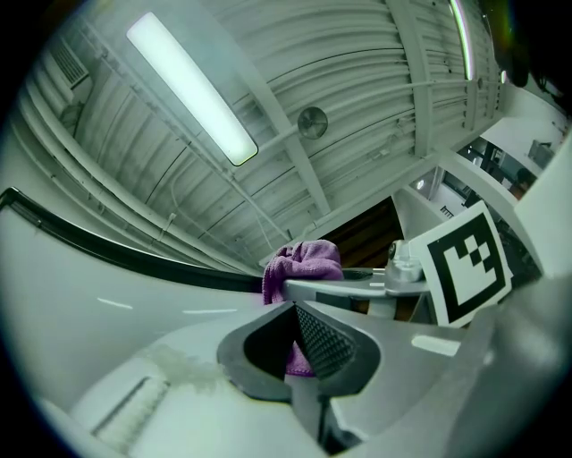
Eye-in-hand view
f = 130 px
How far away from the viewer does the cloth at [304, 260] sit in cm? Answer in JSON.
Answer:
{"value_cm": 14.3}
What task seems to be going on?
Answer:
A gripper seems to be handling a purple cloth.
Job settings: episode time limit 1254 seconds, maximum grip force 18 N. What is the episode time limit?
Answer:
1254 seconds
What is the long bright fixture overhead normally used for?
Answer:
Lighting the room
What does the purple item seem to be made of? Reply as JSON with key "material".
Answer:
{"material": "fabric"}
